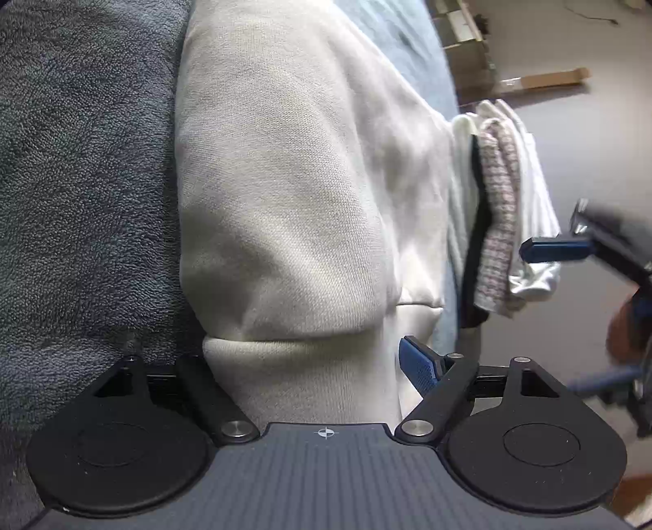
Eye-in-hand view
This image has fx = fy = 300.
what is distance of the grey fleece blanket located at column 82, row 184 to the camera -> 3.0 in.
what is distance of the spot at column 230, row 440 to the camera -> 2.5 in.
what is distance of the spot at column 580, row 288 to the camera -> 48.3 in.
what is distance of the folded cream garment located at column 294, row 196 to the camera -> 3.7 in.
what is distance of the spot at column 409, row 32 to the camera -> 16.6 in.
